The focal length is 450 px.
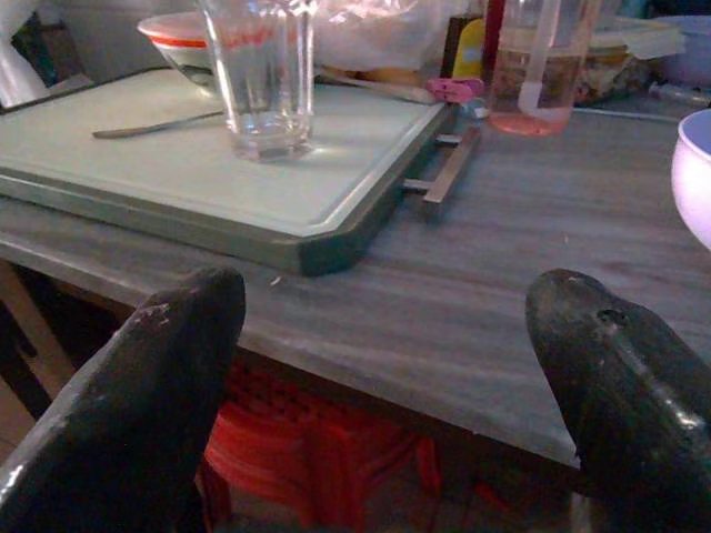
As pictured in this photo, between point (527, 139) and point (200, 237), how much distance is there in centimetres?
28.6

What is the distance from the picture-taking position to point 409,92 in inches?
16.12

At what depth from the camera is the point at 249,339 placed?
0.20 meters

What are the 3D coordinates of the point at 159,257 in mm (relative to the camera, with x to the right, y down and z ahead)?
(-108, -5, 242)

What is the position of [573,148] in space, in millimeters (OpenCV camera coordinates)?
(175, -97, 369)

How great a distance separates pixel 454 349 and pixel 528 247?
3.63 inches

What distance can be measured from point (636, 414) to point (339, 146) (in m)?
0.28

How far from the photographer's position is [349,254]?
23.0 cm

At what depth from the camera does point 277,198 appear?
257 mm

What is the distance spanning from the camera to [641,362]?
65 millimetres

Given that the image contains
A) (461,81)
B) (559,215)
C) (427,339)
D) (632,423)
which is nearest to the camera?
(632,423)

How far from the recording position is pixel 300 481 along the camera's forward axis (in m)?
0.49

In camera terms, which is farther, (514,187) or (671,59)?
(671,59)

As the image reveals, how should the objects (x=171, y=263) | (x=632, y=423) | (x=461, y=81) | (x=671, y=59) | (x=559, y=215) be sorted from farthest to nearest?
(x=671, y=59)
(x=461, y=81)
(x=559, y=215)
(x=171, y=263)
(x=632, y=423)

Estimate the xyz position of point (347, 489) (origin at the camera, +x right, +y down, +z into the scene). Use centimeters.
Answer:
(-1.4, 24.1, 48.8)

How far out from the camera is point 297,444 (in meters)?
0.46

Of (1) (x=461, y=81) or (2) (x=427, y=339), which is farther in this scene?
(1) (x=461, y=81)

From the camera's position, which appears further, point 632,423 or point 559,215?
point 559,215

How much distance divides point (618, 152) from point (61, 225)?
402 mm

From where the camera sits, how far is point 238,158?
0.30 metres

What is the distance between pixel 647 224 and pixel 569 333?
23.1 centimetres

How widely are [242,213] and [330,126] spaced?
145 millimetres

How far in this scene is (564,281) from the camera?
3.59 inches
